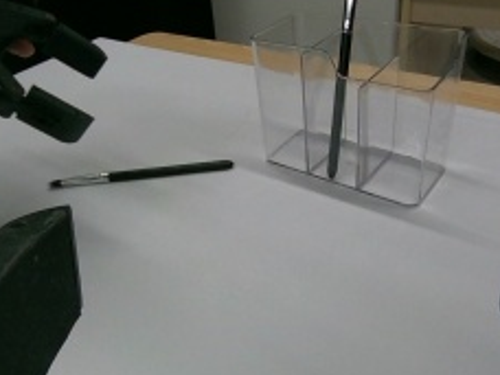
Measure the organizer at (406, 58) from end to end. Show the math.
Actual size ≈ 13.0 cm
Endpoints: (260, 100), (449, 119)
Size in the image = √((449 - 260)² + (119 - 100)²) = 190 px
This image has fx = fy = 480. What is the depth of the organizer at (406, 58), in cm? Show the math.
Distance from the camera = focal length · actual size / size in the image = 480 · 13.0 / 190 = 32.8 cm
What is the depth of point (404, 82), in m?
0.329
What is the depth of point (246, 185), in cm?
36.3
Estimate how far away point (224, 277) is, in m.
0.289
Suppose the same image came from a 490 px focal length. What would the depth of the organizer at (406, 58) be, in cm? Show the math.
Distance from the camera = focal length · actual size / size in the image = 490 · 13.0 / 190 = 33.5 cm
